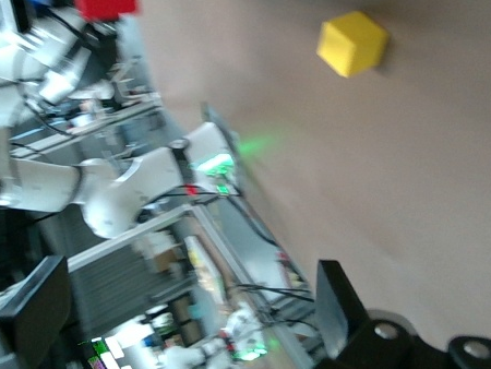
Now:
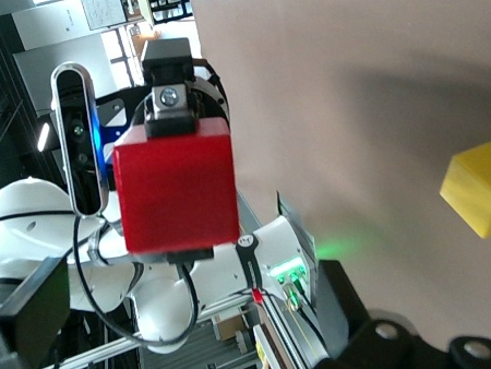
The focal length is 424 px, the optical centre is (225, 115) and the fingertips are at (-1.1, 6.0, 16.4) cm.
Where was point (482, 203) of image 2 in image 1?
[344, 51]
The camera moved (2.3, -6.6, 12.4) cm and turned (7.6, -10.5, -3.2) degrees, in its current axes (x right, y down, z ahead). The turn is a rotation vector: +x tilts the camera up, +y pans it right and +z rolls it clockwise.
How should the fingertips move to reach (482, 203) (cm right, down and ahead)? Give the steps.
In image 1: (344, 51)
Lens distortion: small
Without the rotation = (344, 51) rotated by (-7.6, 10.5, 3.2) degrees = (434, 115)
Shift in y = 115 - 203 = -88 px
Pixels from centre = 115 - 115 = 0 px
Depth = (focal length · move down - pixels from centre · move ahead) / shift = (424 · (-6.6) - 0 · 12.4) / (-88) = (-2798.4 - 0) / (-88) = -2798.4 / (-88) = 31.8 cm
Right of the camera ≈ 19.5 cm
Down from the camera ≈ 6.7 cm
Offset = (right, down, depth) - fingertips = (19.5, 6.7, 31.8) - (-1.1, 6.0, 16.4) = (20.6, 0.7, 15.4) cm
Between the fingers? no
